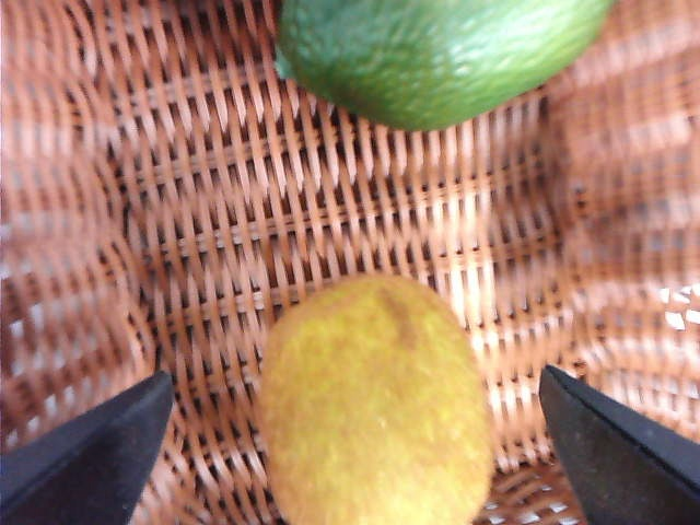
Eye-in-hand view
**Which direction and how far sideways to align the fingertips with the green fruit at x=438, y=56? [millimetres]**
Right: 16 millimetres

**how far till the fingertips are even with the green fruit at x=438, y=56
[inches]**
0.3 inches

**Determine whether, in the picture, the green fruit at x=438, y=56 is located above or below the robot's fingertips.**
Above

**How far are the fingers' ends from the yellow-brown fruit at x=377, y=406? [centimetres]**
1.7 centimetres

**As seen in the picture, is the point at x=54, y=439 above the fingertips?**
No

